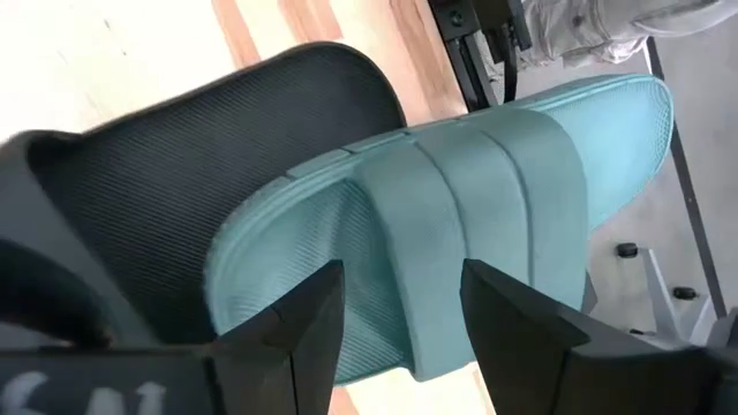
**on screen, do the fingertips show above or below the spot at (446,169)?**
below

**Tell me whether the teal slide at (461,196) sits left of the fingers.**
no

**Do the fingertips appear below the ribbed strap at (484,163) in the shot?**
yes

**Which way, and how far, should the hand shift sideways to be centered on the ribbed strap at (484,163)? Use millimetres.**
right by 29 millimetres

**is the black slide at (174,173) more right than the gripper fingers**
no

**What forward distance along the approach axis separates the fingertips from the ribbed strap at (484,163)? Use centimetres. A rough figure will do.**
3 centimetres

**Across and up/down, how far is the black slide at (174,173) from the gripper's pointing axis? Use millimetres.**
left by 80 millimetres, up by 23 millimetres

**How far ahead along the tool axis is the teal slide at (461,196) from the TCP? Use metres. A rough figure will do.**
0.02 metres

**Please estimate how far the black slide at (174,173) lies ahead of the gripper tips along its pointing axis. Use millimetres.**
32 millimetres

